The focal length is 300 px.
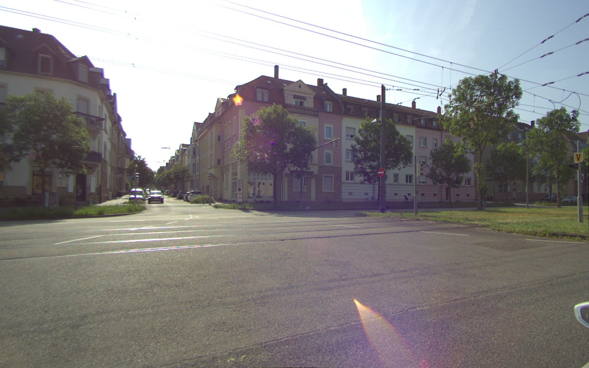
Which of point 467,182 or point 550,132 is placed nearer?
point 550,132

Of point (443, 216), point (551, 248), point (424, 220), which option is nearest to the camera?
point (551, 248)

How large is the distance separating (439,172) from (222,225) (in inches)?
1646

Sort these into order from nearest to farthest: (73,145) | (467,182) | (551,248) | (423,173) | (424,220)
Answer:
(551,248) < (424,220) < (73,145) < (423,173) < (467,182)

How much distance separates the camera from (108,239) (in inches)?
313

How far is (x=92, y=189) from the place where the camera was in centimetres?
3173

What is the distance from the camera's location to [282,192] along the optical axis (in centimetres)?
3916

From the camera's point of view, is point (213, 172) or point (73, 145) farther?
point (213, 172)

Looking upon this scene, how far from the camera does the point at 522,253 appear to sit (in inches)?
284

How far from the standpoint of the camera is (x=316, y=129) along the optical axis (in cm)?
4059

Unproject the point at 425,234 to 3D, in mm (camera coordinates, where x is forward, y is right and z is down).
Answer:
(9663, 4106, 1482)

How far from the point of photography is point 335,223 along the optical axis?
12355 mm

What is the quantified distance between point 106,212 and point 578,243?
82.9 ft

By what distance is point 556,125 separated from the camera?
29675mm

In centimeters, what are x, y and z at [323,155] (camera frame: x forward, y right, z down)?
(4226, 370, -419)

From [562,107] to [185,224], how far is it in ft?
121

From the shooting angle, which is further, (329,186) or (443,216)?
(329,186)

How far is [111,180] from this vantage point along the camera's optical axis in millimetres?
48227

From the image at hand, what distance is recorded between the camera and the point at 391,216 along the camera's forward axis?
16.0 meters

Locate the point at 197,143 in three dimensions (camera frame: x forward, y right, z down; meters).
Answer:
(65.39, -21.44, -8.90)

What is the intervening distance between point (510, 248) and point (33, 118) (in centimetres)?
2601

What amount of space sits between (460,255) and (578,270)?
2.08m

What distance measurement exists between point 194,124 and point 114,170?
22266 mm
